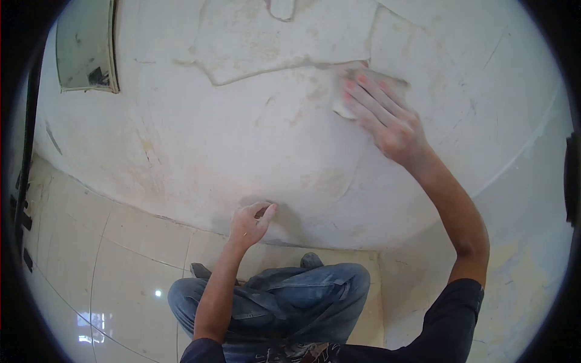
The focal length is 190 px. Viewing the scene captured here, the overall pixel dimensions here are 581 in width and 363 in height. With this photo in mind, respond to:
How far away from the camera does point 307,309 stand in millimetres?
432

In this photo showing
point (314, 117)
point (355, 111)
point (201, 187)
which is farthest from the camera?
point (201, 187)

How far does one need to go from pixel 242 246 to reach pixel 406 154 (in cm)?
33.3

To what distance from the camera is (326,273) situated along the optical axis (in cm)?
49.6

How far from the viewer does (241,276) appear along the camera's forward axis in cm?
54.0

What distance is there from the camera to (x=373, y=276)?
745mm

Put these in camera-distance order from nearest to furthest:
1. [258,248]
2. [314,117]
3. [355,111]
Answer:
[355,111], [314,117], [258,248]

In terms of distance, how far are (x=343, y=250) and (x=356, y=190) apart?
1.480 feet

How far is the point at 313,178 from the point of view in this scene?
36.3 cm

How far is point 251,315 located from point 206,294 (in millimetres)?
154

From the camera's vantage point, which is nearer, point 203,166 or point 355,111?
point 355,111

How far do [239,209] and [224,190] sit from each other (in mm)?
66

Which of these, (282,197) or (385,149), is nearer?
(385,149)

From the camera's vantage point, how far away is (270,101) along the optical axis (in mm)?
232

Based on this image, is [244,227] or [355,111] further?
[244,227]

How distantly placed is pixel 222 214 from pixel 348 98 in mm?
460

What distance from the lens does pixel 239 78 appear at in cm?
20.1

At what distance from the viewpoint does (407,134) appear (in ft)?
0.648

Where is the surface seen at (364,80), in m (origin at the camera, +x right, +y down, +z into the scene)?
(0.084, -0.120, 0.192)

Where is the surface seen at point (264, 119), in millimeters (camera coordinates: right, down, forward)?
(-43, -87, 254)

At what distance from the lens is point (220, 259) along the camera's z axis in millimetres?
331

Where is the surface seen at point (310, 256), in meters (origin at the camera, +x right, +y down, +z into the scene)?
(0.055, 0.260, 0.591)

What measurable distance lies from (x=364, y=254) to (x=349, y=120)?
720 millimetres
